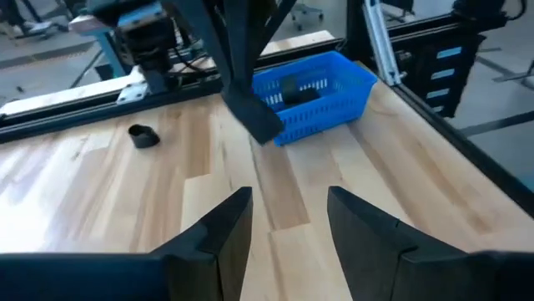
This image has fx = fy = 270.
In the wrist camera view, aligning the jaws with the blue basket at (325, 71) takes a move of 76 mm to the right and 31 mm up.
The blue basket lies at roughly 413 mm from the camera.
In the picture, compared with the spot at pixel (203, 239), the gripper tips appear higher.
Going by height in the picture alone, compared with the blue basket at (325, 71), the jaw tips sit lower.
